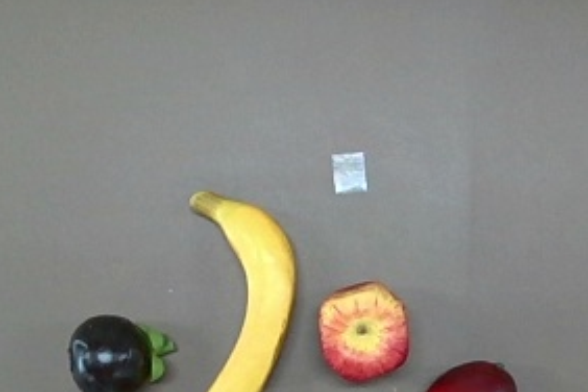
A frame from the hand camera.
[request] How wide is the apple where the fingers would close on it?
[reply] Best guess: 2.4 inches.
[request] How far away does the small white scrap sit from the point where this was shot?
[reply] About 24.1 inches from the camera.
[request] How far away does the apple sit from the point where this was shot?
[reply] Roughly 21.8 inches.
